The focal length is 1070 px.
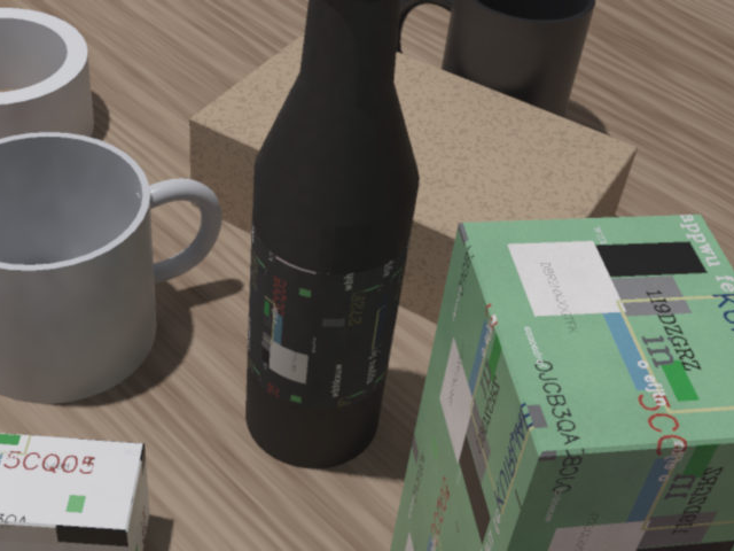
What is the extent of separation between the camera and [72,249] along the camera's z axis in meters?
0.524

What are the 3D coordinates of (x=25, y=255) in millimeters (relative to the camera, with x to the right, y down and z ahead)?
(-166, -10, 518)

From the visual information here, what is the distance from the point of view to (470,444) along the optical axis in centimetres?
26.6

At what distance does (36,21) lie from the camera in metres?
0.606

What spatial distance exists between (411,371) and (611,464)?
0.930 ft

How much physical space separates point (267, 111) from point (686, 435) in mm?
364

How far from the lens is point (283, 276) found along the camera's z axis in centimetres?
38.7

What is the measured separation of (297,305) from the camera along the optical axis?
39.3 cm

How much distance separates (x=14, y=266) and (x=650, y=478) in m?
0.275

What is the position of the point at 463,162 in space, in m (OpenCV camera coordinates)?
(0.048, -0.056, 0.533)

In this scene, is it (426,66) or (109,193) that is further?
(426,66)

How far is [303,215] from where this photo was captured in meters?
0.365

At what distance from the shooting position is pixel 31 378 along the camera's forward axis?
45.7cm

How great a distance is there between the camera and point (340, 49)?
335 millimetres

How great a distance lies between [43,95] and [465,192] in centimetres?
22.6

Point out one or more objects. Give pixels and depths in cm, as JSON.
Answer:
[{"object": "box", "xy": [36, 495], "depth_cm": 38.0}, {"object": "mug", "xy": [48, 220], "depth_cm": 50.9}]
